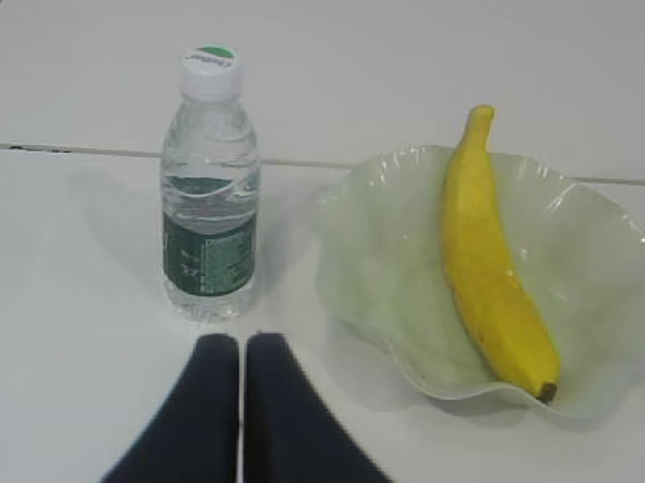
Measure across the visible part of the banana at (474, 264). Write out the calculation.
Real span ~ 4.3 cm
Endpoints: (444, 273), (513, 254)
Span in pixels = sqrt((513 - 444)**2 + (273 - 254)**2) = 72 px
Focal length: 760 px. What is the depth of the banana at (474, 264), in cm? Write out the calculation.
Depth = focal length * real span / span in pixels = 760 * 4.3 / 72 = 45.4 cm
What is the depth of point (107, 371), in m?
0.45
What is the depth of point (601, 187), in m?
0.60
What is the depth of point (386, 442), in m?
0.42
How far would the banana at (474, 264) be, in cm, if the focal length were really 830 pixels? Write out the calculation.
Depth = focal length * real span / span in pixels = 830 * 4.3 / 72 = 49.6 cm
